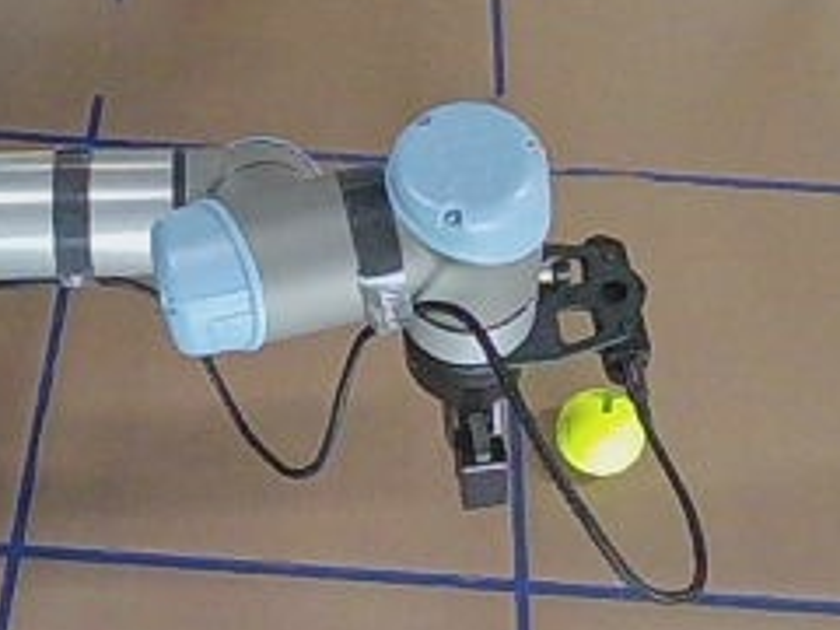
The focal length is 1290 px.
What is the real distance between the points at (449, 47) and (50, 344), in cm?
50.9
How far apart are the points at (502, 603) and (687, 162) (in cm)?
47.6
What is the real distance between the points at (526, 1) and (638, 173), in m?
0.236
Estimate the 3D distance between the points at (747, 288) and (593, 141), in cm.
20.1
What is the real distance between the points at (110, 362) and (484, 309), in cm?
53.2
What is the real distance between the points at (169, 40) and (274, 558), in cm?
55.0
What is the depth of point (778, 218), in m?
1.203
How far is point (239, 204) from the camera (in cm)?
62.6
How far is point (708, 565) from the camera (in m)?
1.021
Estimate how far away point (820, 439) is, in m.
1.076
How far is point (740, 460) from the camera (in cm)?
106.7
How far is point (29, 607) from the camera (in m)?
0.997
